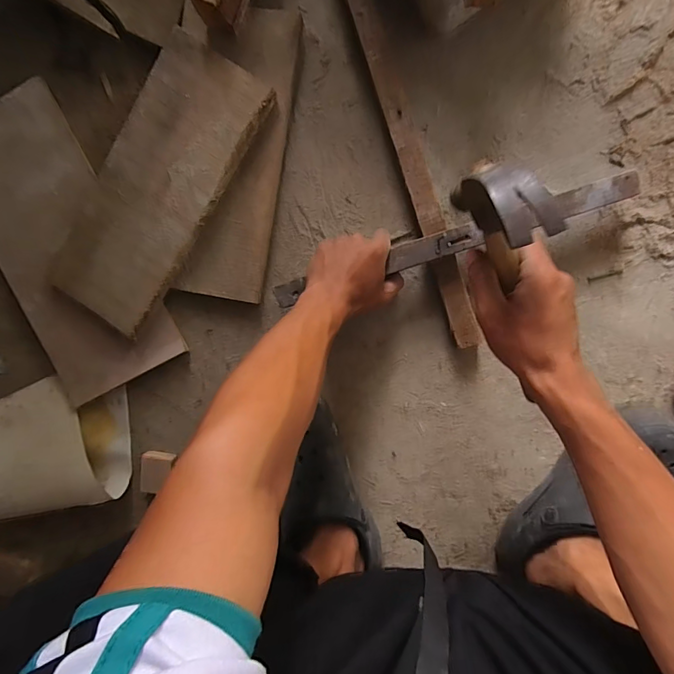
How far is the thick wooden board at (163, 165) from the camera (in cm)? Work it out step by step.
Edge pixels: (230, 60), (89, 310)
Physical span ~ 35.9 cm
Span in the image = sqrt((230 - 89)**2 + (310 - 60)**2) = 287 px
Focal length ~ 390 px
Distance = focal length * physical span / span in the image = 390 * 35.9 / 287 = 48.8 cm
